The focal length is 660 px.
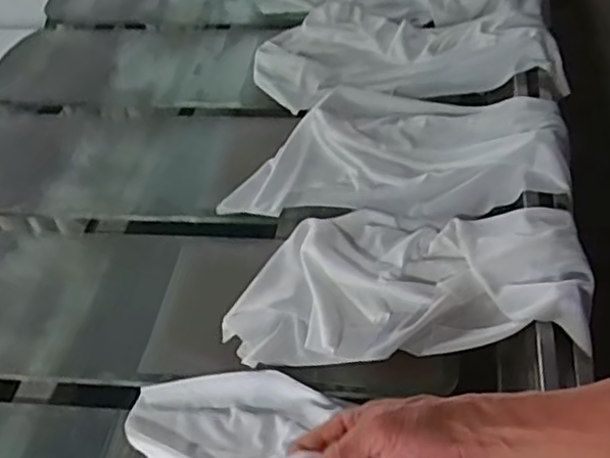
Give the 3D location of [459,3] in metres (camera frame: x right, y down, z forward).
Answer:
(0.251, -0.364, 1.048)

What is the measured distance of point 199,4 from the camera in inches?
46.39

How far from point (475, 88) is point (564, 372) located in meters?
0.46

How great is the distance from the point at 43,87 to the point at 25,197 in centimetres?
24.8

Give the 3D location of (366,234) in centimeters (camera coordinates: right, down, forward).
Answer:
(7.4, 0.7, 77.3)

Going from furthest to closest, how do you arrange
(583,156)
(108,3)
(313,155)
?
(583,156) > (108,3) > (313,155)

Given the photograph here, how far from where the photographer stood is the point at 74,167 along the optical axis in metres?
0.92

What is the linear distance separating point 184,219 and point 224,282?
122mm

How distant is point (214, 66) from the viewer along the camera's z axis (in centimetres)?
102.2

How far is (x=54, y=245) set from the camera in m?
0.82

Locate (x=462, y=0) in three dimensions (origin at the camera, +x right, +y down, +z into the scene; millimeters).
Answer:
(257, -371, 1052)

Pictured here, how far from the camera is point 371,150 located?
866 mm

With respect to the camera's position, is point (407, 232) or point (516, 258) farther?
point (407, 232)

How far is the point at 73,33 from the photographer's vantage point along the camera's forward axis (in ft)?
3.76

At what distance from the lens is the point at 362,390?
653mm

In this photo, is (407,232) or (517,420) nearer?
(517,420)

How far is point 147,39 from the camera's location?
1112mm

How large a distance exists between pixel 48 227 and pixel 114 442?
30.6 centimetres

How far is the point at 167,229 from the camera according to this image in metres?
0.84

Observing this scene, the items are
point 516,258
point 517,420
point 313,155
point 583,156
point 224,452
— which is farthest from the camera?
point 583,156

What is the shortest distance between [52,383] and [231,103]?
46.4 cm

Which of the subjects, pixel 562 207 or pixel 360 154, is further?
pixel 360 154

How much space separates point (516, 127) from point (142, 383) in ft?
1.76
